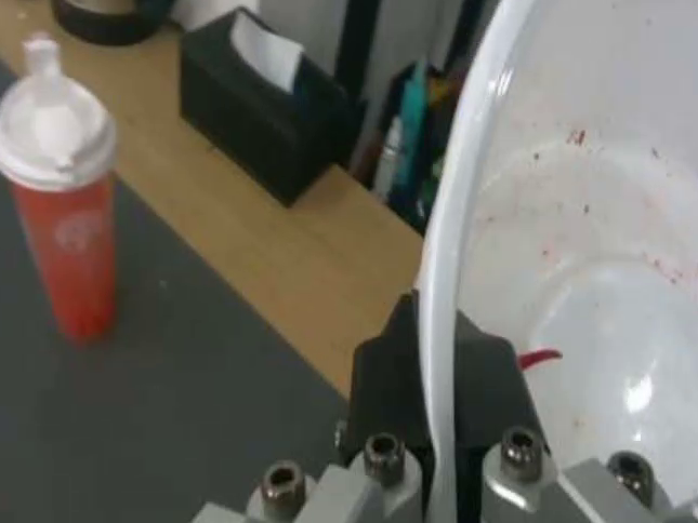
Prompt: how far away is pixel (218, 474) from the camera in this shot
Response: 516 mm

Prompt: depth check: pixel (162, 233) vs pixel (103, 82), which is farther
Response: pixel (103, 82)

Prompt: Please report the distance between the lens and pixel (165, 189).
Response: 694 mm

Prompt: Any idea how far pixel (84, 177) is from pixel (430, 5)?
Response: 872 mm

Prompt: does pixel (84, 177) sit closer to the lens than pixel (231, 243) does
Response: yes

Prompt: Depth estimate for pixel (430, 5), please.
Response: 1125 mm

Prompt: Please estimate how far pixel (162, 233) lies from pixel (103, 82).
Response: 237 mm

